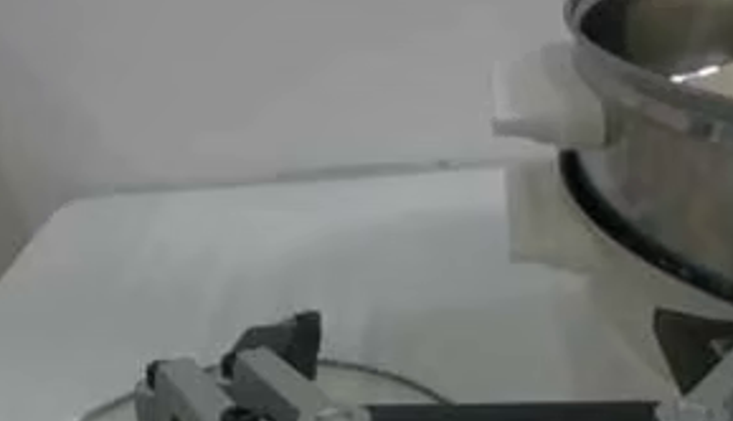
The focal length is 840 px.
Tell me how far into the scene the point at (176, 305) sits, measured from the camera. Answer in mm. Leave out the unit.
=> 589
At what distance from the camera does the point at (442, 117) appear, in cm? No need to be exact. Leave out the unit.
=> 71
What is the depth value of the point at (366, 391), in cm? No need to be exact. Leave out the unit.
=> 48
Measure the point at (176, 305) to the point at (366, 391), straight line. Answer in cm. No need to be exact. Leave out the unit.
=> 17
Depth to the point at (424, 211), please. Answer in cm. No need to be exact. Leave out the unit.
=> 66
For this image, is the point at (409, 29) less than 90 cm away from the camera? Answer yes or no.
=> Yes
